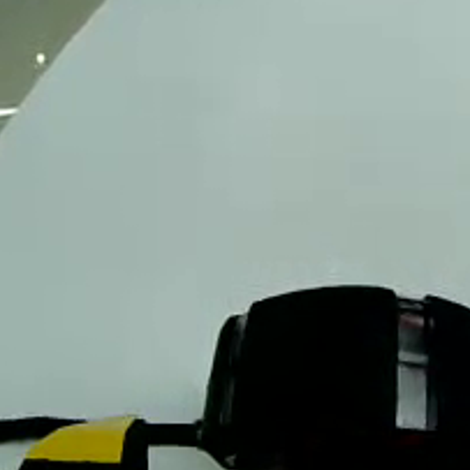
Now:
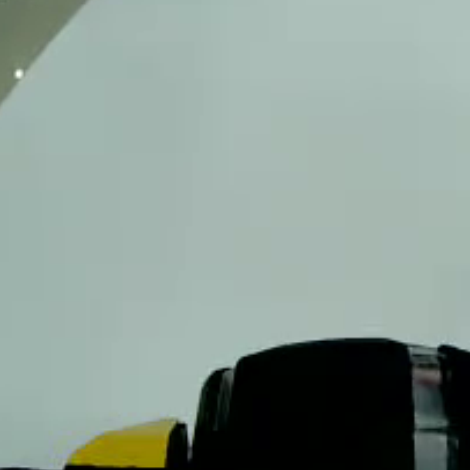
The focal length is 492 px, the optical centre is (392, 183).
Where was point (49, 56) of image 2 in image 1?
[80, 41]
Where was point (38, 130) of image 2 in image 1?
[71, 110]
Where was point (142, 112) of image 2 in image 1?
[171, 94]
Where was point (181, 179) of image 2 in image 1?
[208, 156]
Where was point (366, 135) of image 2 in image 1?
[382, 118]
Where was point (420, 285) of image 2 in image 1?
[427, 257]
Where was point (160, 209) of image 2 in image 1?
[189, 183]
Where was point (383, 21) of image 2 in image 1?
[401, 12]
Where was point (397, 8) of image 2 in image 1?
out of view
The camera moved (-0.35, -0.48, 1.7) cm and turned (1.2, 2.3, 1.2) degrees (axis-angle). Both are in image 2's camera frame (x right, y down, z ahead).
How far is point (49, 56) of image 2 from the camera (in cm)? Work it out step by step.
In image 1: (80, 41)
Lens distortion: too large to triangulate
Depth by eye ≈ 28.3 cm
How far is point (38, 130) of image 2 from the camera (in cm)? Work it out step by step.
In image 1: (71, 110)
Lens distortion: too large to triangulate
Depth by eye ≈ 23.4 cm
